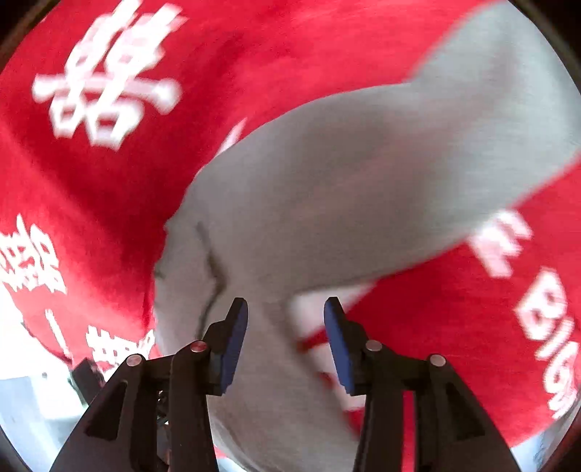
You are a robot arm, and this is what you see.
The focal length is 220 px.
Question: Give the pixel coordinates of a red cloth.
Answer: 108,181

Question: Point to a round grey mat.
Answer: I can't find the round grey mat in this picture.

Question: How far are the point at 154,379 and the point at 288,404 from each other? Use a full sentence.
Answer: As the crow flies, the point at 154,379 to the point at 288,404 is 12.5 centimetres.

